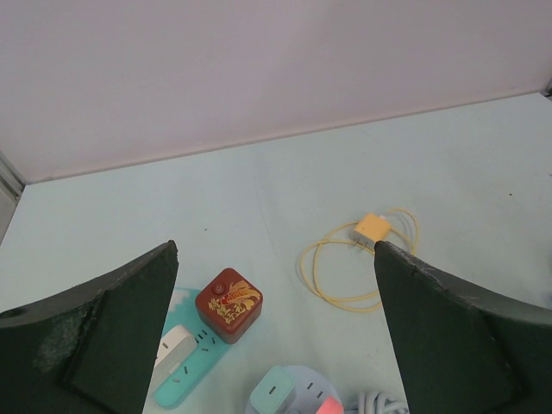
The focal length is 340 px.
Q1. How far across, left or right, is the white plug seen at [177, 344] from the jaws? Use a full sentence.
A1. With respect to the gripper tips, the lateral displacement of the white plug seen at [177, 344] is 9.8 cm left.

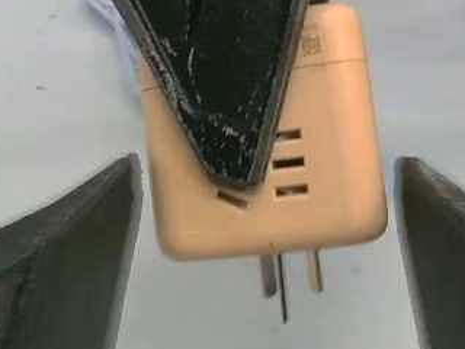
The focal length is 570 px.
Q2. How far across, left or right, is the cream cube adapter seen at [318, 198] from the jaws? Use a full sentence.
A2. With respect to the gripper tips, the lateral displacement of the cream cube adapter seen at [318, 198] is 1.2 cm right.

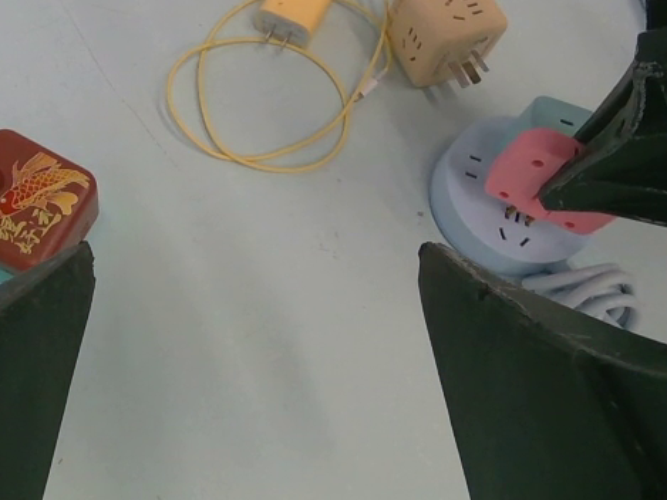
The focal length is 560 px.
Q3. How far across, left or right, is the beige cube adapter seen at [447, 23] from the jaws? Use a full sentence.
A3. With respect to the gripper tips, the lateral displacement of the beige cube adapter seen at [447, 23] is 12.2 cm right.

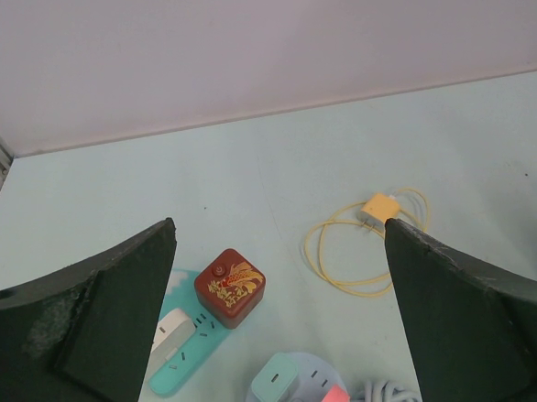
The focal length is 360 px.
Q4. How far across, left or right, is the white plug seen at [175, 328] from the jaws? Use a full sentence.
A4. With respect to the gripper tips, the lateral displacement of the white plug seen at [175, 328] is 9.9 cm left.

